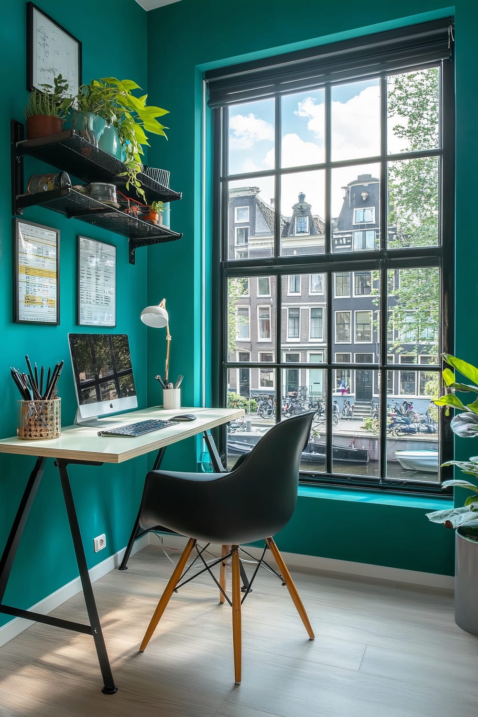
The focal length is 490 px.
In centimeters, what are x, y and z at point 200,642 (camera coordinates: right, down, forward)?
(-15, 112, 194)

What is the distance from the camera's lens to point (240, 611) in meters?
1.69

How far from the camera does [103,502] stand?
256cm

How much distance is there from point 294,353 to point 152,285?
955 mm

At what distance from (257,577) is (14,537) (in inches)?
50.2

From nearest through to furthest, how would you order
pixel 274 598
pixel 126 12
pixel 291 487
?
pixel 291 487, pixel 274 598, pixel 126 12

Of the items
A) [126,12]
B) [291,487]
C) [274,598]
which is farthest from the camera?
[126,12]

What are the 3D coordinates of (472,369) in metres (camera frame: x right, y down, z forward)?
(0.98, 0.05, 2.05)

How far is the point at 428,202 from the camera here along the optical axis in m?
2.57

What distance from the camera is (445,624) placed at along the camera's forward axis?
2.08 m

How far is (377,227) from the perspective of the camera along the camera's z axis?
267 centimetres

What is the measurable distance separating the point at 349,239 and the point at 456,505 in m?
1.48

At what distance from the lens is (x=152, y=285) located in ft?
9.75

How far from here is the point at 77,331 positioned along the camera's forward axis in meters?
2.36

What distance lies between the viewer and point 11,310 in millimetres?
1979

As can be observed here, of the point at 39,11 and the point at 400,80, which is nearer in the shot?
the point at 39,11

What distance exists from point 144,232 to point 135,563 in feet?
5.90

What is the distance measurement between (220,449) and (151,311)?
3.24 ft

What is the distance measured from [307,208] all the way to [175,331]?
105 centimetres

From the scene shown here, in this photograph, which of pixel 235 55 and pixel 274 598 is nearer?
pixel 274 598

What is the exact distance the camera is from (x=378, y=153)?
267 centimetres

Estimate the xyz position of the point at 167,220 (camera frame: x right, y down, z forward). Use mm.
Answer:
(-385, -741, 2619)
